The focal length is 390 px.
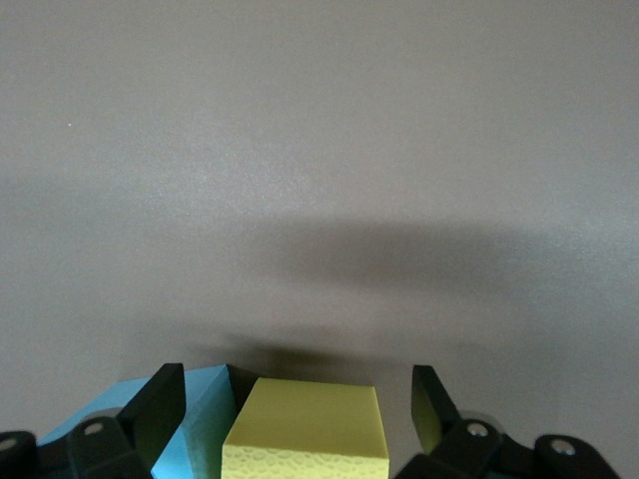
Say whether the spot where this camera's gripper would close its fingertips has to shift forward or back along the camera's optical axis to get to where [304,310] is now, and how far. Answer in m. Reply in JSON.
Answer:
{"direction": "forward", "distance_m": 0.032}

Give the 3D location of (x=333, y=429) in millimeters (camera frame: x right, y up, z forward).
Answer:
(5, -75, 155)

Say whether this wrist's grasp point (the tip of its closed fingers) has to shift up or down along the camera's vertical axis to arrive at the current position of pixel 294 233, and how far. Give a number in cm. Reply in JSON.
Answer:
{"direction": "up", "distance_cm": 6.8}

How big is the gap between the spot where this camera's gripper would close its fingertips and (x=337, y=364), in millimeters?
38

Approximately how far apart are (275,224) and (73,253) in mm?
106

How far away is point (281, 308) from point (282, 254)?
0.027 m

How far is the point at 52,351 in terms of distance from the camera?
7.95 inches

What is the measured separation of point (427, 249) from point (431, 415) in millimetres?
89

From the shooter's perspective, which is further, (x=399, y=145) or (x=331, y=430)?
(x=399, y=145)

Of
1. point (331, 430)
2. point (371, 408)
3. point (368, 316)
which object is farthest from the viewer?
point (368, 316)

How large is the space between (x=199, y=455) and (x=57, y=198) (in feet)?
0.480

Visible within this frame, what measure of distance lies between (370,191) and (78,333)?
0.554ft

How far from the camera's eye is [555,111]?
0.612 feet

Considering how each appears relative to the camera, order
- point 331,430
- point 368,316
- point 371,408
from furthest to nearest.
1. point 368,316
2. point 371,408
3. point 331,430

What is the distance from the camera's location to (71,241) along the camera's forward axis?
0.198 meters

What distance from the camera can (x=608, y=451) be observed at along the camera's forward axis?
7.67 inches

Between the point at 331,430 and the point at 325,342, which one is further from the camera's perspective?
the point at 325,342

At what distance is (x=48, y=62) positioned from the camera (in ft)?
0.636

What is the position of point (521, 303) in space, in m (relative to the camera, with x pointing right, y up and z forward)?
(0.099, -0.030, 0.192)

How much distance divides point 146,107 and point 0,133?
7.7 cm

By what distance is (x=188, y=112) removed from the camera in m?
0.193

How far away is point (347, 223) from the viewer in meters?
0.193

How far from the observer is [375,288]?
19.4 centimetres

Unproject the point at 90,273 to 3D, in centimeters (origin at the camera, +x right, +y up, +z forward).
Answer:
(-12.0, -1.6, 19.9)

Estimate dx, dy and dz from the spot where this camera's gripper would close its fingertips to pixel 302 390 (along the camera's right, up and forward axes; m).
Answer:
(0.000, -0.009, 0.024)

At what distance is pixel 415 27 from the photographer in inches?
7.35
